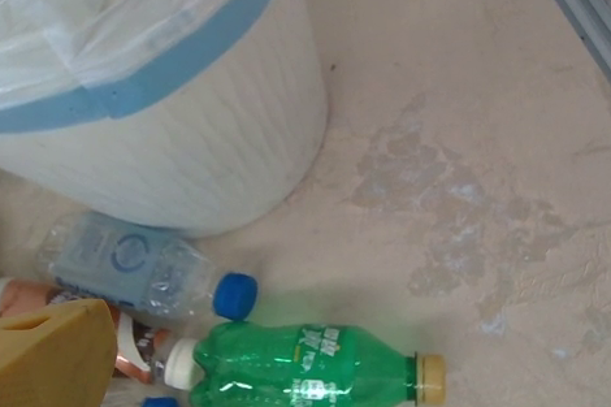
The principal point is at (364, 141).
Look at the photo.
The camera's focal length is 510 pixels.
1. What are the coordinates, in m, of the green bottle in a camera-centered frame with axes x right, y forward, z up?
(-0.034, 0.306, -0.140)
